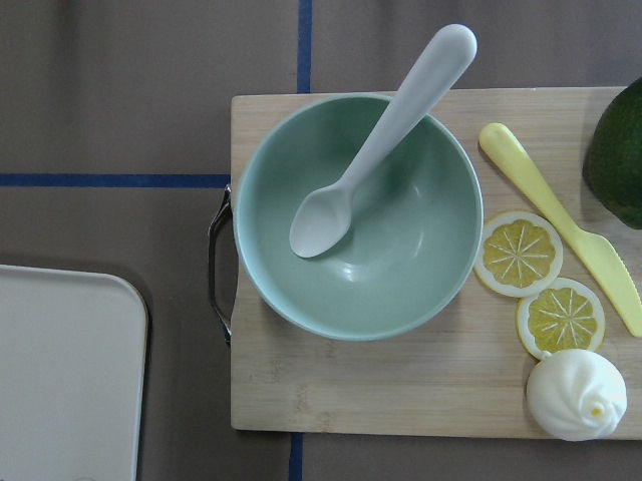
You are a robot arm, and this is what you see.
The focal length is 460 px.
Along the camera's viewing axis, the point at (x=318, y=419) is 327 mm out.
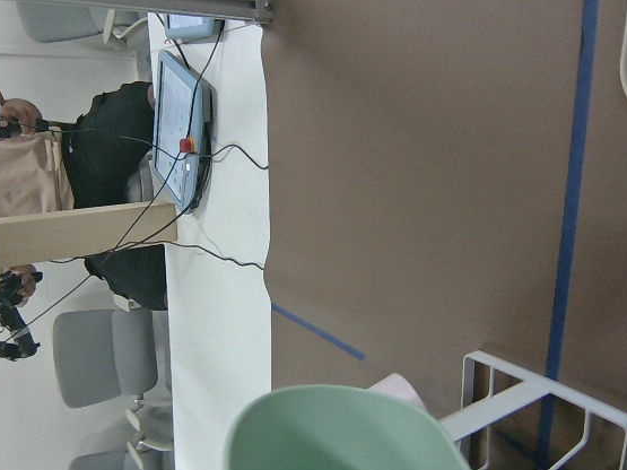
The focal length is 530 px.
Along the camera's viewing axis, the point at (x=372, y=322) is 562 mm out.
